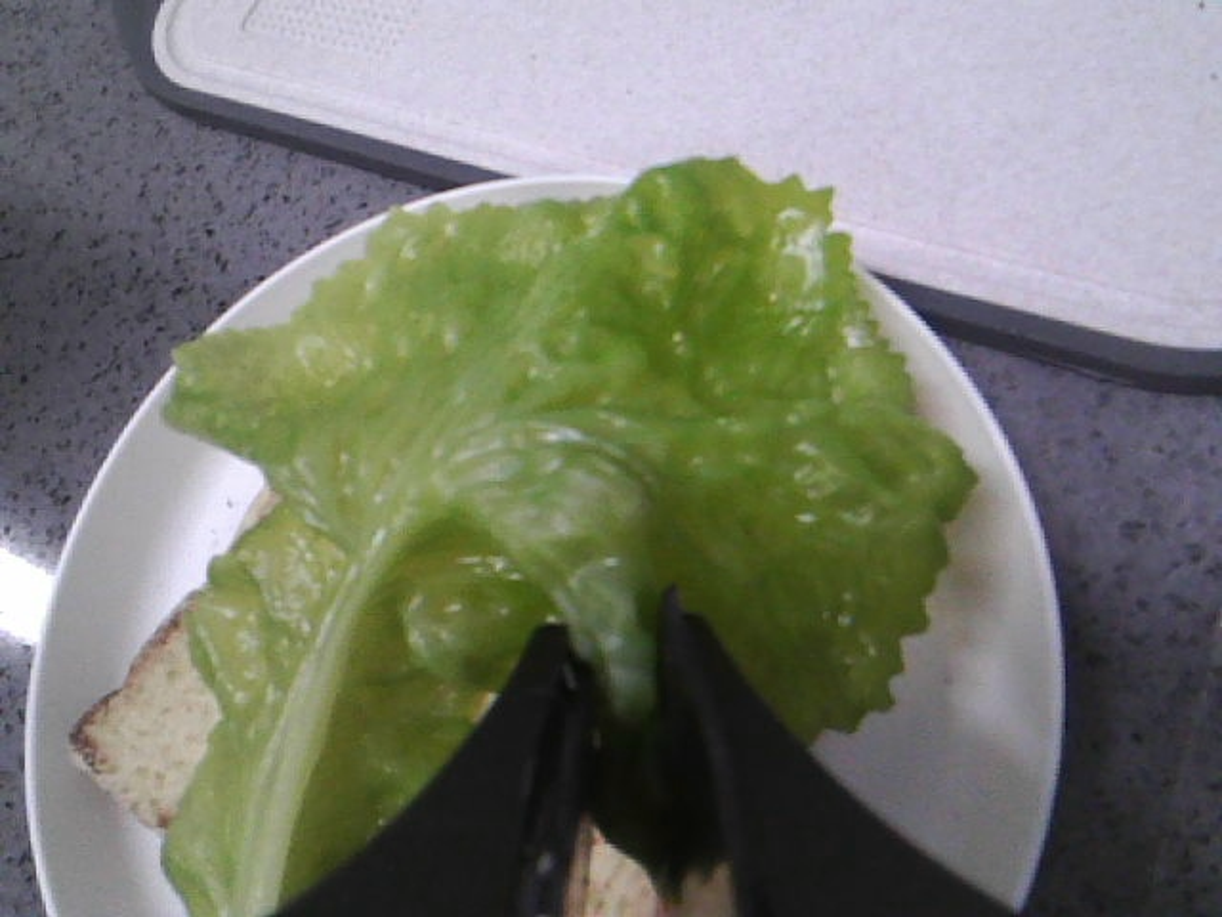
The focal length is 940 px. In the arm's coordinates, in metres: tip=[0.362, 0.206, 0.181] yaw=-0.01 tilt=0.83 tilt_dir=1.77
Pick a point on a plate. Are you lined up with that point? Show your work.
Plate: pixel (957, 765)
Going straight down, the gripper lands at: (629, 694)
Gap right in the picture ~ 0.042 m
Gap up in the picture ~ -0.004 m
Picture right, in the arm's axes = (cos(yaw), sin(yaw)) = (cos(-0.01), sin(-0.01)) = (1.000, -0.010)
Picture up, in the arm's axes = (-sin(yaw), cos(yaw)) = (0.010, 1.000)
Move = gap right * picture right + gap up * picture up = 0.042 * (1.000, -0.010) + (-0.004) * (0.010, 1.000) = (0.042, -0.004) m
Target = tip + move = (0.362, 0.206) + (0.042, -0.004) = (0.404, 0.202) m
Length of the move = sqrt(0.042**2 + (-0.004)**2) = 0.042 m
Lined up (within 0.02 m)? 0.042 >= 0.02, so no
